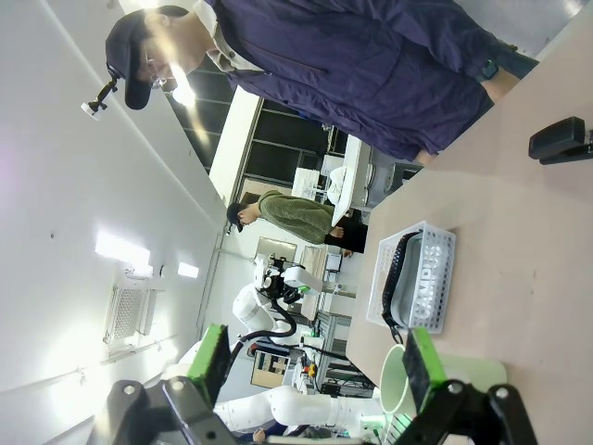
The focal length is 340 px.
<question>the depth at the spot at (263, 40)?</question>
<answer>1.9 feet.</answer>
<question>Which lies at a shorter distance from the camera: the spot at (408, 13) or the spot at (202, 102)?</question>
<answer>The spot at (408, 13).</answer>
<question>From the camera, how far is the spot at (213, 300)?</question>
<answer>16.6 feet.</answer>
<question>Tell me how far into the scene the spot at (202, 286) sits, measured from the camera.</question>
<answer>17.6 feet.</answer>
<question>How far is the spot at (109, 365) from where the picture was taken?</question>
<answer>8.4 feet.</answer>
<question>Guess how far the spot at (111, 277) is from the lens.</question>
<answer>8.4 feet.</answer>
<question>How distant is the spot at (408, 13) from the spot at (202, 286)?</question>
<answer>17.6 feet.</answer>
